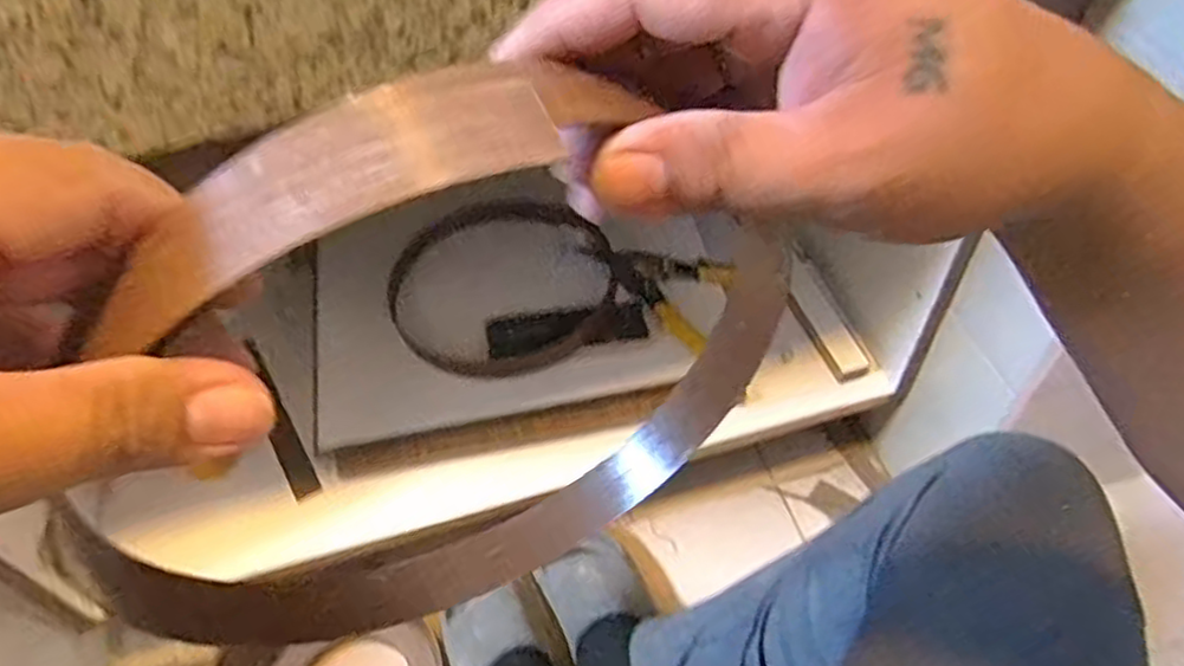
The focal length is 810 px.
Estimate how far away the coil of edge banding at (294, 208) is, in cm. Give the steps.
Edges: (90, 573), (776, 230)
Actual size ≈ 24.9 cm
Apparent size = √((776 − 90)² + (573 − 230)²) = 767 px
Distance = focal length × actual size ÷ apparent size = 810 × 24.9 ÷ 767 = 26.3 cm
